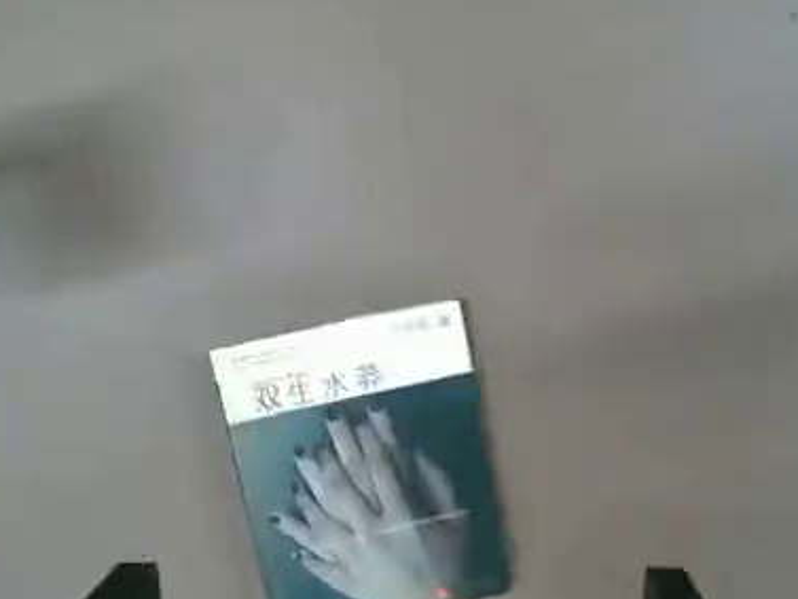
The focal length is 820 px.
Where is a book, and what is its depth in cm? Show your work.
Position in the image: (354, 418)
Edges: (245, 502), (488, 448)
Size in pixels = sqrt((488 - 245)**2 + (502 - 448)**2) = 249 px
Physical size ~ 16.4 cm
Depth = focal length * physical size / size in pixels = 820 * 16.4 / 249 = 54.0 cm
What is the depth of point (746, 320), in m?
0.559
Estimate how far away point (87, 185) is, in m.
0.541
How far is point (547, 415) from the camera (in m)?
0.568
